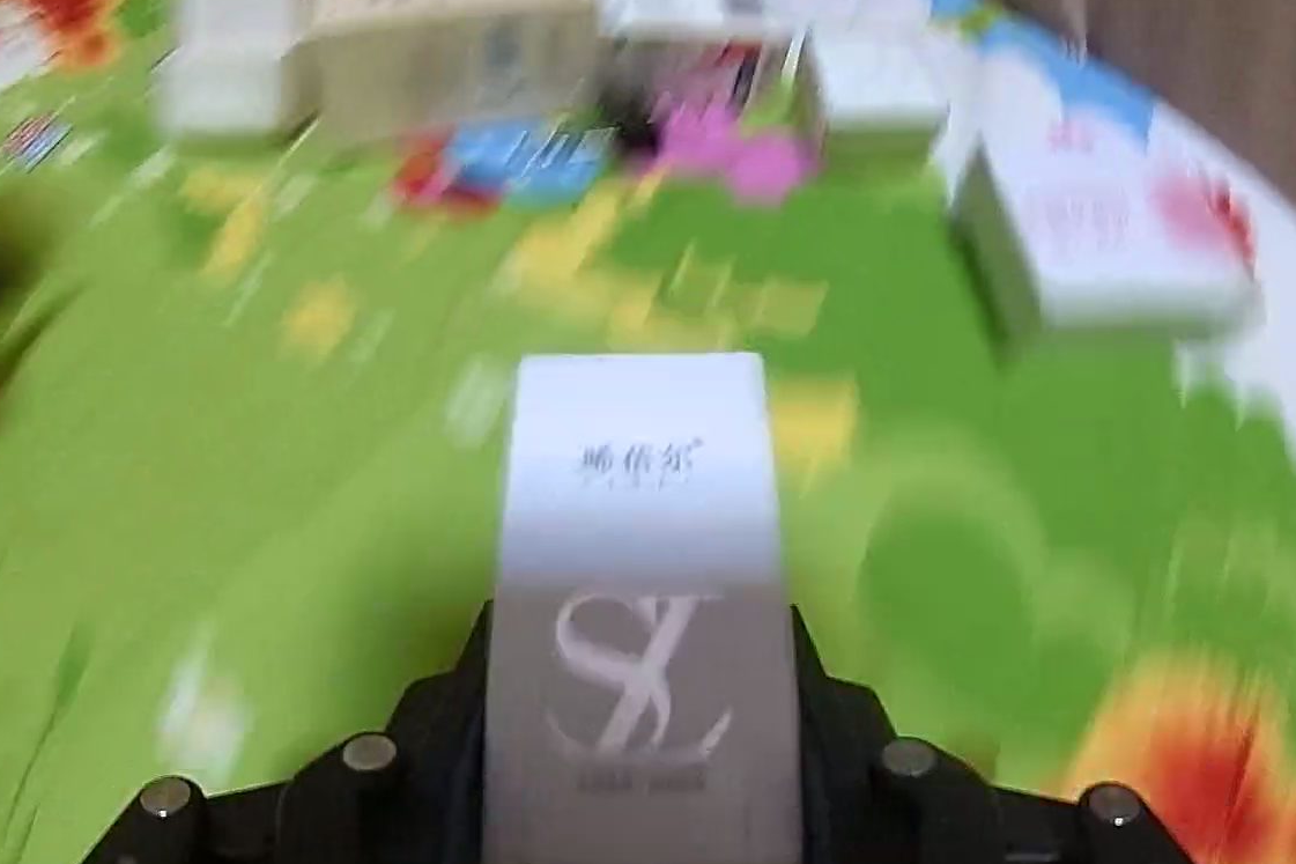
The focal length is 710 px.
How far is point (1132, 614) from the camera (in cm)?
14.5
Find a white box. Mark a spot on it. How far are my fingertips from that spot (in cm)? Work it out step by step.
Where the fingertips would meet: pixel (647, 634), depth ≈ 12.9 cm
White box: pixel (642, 629), depth ≈ 9.7 cm
Forward = object depth − fingertip depth = 9.7 − 12.9 = -3.2 cm
Right of the fingertips ≈ -0.1 cm
Down from the fingertips ≈ -1.0 cm
Distance = √(forward² + right² + down²) = √((-3.2)² + (-0.1)² + (-1.0)²) = 3.4 cm
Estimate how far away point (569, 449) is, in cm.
11.6
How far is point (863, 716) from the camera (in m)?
0.09
